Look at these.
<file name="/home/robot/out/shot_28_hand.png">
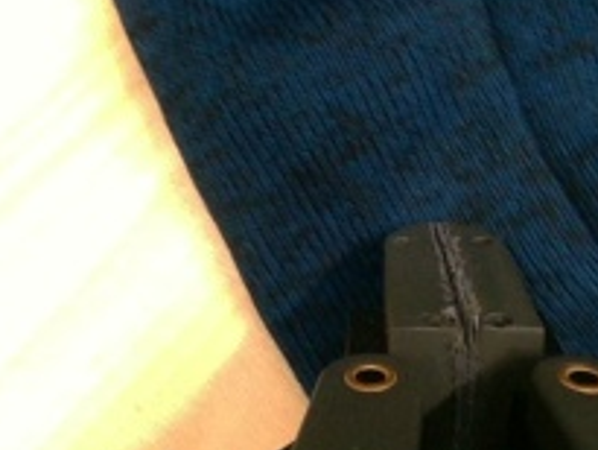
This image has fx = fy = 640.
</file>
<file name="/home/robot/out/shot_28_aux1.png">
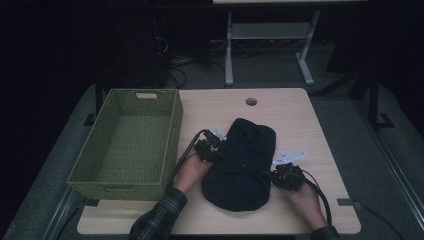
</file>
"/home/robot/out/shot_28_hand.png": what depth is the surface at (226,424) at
~11.1 centimeters

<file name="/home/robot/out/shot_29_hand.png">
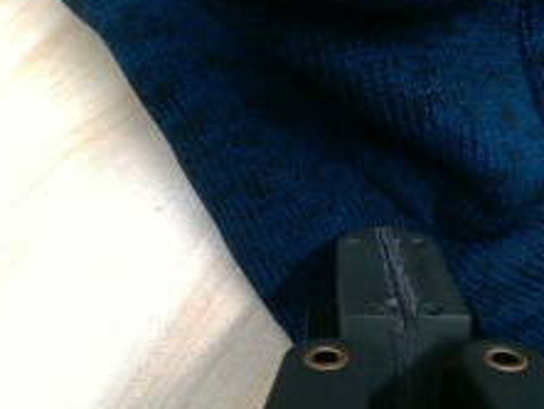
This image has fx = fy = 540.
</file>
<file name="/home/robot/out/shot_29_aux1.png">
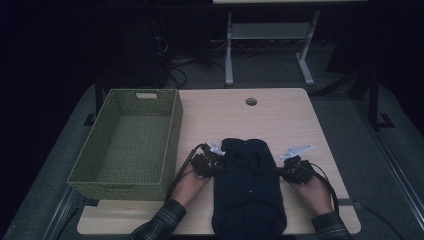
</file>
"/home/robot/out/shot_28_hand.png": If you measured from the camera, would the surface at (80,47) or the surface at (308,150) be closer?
The surface at (308,150)

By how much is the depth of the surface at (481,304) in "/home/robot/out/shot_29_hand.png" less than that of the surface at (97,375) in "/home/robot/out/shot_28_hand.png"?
2.5 centimeters

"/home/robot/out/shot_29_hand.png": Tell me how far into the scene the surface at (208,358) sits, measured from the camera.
~11.1 centimeters

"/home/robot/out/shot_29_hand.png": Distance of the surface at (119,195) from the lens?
~12.4 centimeters

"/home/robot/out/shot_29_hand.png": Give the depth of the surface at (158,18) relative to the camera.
~10.3 centimeters

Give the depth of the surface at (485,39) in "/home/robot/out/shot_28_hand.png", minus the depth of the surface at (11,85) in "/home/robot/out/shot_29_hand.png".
-2.7 centimeters

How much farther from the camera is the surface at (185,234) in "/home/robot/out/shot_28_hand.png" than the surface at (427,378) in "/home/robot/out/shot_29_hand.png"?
4.7 centimeters

